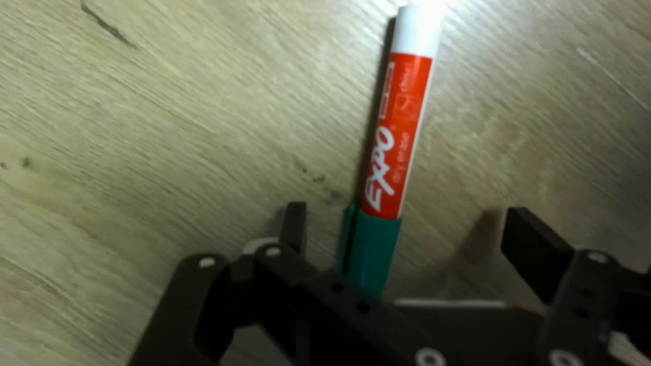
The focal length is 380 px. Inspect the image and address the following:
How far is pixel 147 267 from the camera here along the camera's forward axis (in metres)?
0.182

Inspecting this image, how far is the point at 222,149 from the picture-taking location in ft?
0.553

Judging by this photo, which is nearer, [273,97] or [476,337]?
[476,337]

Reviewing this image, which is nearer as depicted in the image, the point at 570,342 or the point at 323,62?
the point at 570,342

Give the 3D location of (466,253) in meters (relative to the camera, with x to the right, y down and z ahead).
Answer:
(0.067, 0.033, 0.178)

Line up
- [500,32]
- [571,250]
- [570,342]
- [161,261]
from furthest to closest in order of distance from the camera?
[161,261], [500,32], [571,250], [570,342]

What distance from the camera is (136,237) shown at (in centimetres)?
17.8

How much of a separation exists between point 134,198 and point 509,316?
0.518ft

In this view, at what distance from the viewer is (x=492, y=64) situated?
15.8 cm

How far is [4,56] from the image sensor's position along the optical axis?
0.160 metres

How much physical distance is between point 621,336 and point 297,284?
177mm

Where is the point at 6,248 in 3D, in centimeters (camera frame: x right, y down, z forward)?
(-15.1, 3.1, 18.0)

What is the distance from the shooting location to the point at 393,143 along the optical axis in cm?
15.0

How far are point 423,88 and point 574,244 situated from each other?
0.107m

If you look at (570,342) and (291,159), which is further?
(291,159)

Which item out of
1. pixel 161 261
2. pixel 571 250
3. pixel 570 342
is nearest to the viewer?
pixel 570 342

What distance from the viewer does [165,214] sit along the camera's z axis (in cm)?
17.6

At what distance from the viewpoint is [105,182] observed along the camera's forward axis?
172mm

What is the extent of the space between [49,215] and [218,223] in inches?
3.07

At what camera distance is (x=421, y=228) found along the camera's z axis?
0.578 ft

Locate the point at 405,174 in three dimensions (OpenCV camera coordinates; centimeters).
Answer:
(3.3, -0.4, 15.4)

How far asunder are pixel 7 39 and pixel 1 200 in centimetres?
7.1

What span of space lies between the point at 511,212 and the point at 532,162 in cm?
3.0
